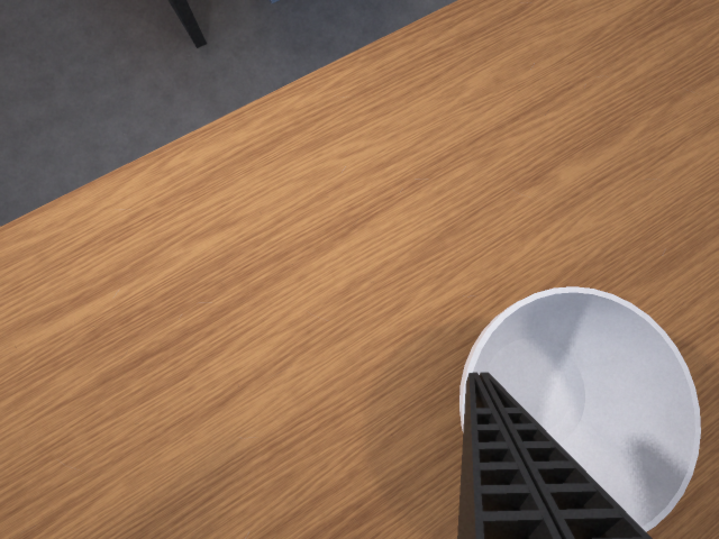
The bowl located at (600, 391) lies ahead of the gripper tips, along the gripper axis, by 5.1 cm.
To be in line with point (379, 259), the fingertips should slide 2.4 cm left.
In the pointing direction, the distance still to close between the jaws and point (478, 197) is 14.4 cm.
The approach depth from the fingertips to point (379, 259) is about 11.2 cm.
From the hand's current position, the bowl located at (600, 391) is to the right.
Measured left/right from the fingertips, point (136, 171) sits 17.9 cm left.
